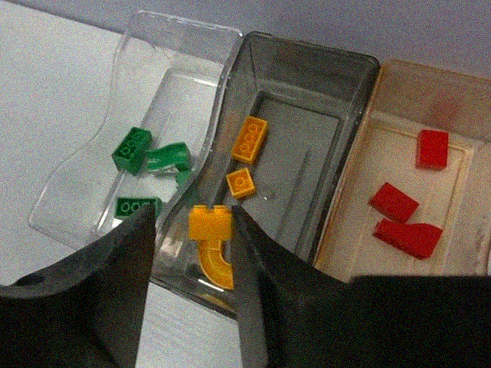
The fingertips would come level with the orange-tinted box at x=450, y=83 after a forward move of 3.3 in.
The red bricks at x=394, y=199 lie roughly 5.9 in from the fingertips.
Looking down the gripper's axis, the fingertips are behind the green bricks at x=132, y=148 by 4.2 in.
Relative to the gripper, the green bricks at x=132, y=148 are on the left.
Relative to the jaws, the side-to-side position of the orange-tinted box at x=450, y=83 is 5.5 in to the right.
